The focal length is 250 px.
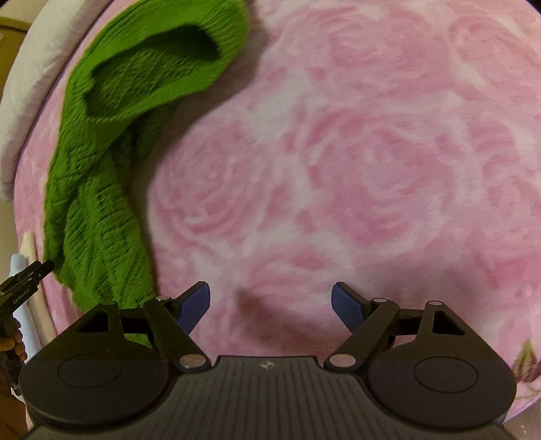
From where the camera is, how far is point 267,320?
0.584ft

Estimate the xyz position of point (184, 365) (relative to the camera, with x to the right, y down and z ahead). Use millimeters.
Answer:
(-21, 34, 54)

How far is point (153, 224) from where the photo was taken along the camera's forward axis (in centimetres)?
23.1

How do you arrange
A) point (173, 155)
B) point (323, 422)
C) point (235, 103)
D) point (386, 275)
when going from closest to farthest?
point (323, 422), point (386, 275), point (235, 103), point (173, 155)

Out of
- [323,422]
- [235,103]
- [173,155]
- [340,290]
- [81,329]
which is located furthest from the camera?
[173,155]

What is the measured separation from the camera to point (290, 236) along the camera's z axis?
169mm

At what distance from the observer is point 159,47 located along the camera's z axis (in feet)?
0.44

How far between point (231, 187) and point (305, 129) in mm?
71

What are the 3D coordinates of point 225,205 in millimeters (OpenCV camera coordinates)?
(-34, -19, 193)

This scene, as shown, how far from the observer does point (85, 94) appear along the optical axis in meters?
0.14

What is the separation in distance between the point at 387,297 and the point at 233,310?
0.12 metres

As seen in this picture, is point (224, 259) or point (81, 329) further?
point (224, 259)

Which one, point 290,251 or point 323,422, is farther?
point 290,251

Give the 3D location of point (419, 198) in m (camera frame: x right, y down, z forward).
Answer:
(0.093, -0.020, 0.136)

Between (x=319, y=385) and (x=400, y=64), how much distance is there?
0.646ft

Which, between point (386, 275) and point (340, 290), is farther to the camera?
point (386, 275)

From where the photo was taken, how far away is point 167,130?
220 millimetres

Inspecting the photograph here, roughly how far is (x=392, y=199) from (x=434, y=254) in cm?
4.4

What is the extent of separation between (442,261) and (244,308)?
0.472ft

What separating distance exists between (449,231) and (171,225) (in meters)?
0.22

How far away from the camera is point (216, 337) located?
0.647 ft

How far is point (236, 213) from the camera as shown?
7.37 inches

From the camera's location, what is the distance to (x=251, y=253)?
18.1 centimetres
